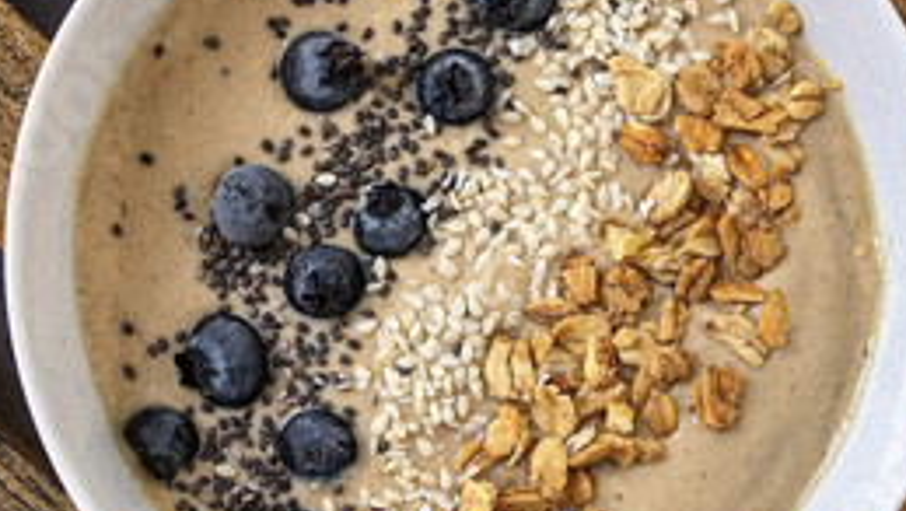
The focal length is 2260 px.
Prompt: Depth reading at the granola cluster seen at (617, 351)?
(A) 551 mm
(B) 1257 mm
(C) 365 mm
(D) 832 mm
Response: C

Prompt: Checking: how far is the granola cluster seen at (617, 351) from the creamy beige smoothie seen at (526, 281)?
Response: 19 mm

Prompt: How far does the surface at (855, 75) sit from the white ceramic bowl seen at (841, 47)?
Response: 5 mm

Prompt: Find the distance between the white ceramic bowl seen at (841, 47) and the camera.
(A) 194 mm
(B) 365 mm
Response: B

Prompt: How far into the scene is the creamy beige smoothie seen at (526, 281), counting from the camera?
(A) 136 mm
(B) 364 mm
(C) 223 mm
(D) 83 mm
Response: B

